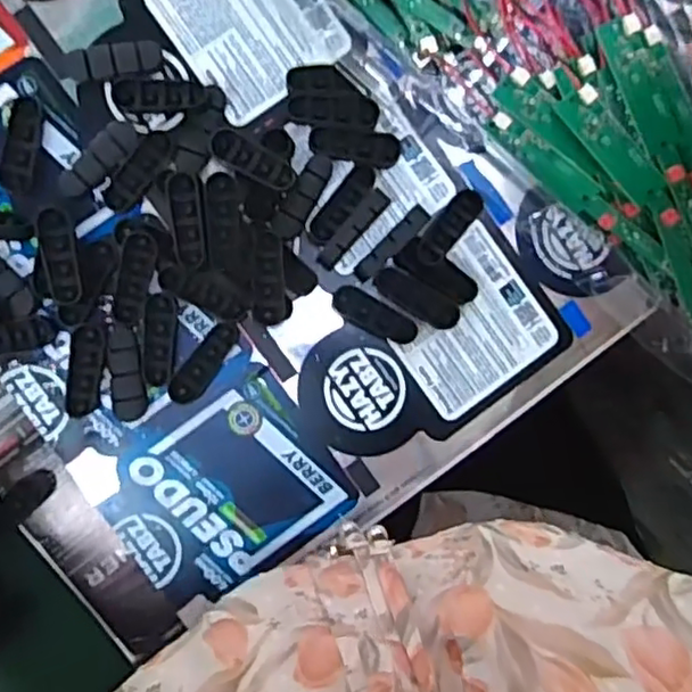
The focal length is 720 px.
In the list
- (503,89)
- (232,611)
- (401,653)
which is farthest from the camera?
(503,89)

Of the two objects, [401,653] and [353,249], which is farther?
[353,249]

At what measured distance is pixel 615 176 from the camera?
36.9 cm

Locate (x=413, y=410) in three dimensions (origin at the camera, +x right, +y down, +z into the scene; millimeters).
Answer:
(37, 35, 387)

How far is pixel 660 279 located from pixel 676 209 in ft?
0.127

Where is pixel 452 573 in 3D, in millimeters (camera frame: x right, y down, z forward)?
(44, 94, 297)

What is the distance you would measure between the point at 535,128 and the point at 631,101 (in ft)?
0.159

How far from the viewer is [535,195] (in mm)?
388

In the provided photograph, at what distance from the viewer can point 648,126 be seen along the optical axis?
0.364 m

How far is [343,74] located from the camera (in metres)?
0.378

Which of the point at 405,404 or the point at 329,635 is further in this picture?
the point at 405,404

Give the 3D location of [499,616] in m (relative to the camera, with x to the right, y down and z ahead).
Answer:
(0.058, 0.102, 0.271)

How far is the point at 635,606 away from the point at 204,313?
0.241 m

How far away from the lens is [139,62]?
0.365 meters

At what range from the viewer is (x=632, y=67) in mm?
358

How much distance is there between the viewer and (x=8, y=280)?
1.198 feet

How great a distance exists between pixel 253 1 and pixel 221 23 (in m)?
0.020

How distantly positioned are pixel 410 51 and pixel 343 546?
256 mm

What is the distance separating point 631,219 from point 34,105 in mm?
314

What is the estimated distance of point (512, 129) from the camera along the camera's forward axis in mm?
370

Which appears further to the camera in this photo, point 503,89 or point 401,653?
point 503,89

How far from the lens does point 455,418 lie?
386mm

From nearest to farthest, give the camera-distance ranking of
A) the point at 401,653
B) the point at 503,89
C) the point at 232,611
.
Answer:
the point at 401,653 → the point at 232,611 → the point at 503,89
